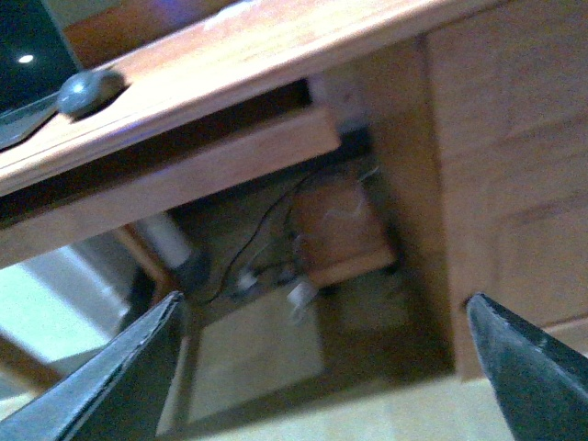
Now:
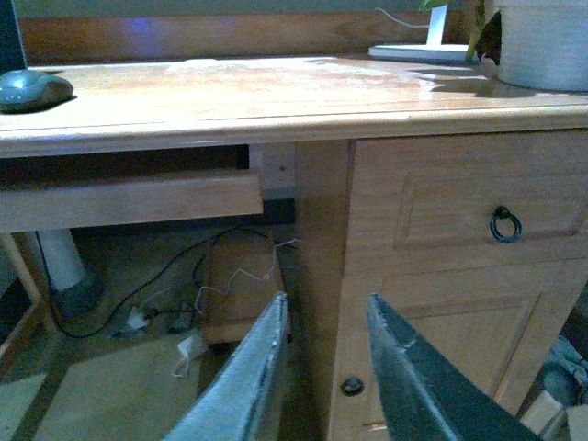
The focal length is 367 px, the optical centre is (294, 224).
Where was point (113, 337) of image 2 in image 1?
[231, 298]
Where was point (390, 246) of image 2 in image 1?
[492, 146]
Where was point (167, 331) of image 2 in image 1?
[276, 283]
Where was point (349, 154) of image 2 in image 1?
[422, 52]
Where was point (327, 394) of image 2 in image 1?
[446, 312]
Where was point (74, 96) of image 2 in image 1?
[130, 83]
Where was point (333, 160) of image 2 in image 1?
[404, 66]
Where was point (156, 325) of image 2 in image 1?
[265, 280]
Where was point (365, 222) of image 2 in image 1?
[456, 126]
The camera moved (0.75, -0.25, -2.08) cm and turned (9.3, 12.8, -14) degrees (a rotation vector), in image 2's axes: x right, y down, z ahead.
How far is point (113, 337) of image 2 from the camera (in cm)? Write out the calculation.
Same point in image 1: (231, 298)
Lens distortion: small
Without the rotation = (231, 298) rotated by (-9.3, -12.8, 14) degrees = (111, 340)
Shift in y = 340 - 337 = 3 px, too small to triangulate
Estimated depth: about 111.7 cm
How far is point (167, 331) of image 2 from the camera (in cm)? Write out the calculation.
Same point in image 1: (276, 283)
Lens distortion: small
Without the rotation = (276, 283) rotated by (-9.3, -12.8, 14) degrees = (167, 333)
Shift in y = 333 - 331 = 2 px, too small to triangulate
Estimated depth: about 113.6 cm
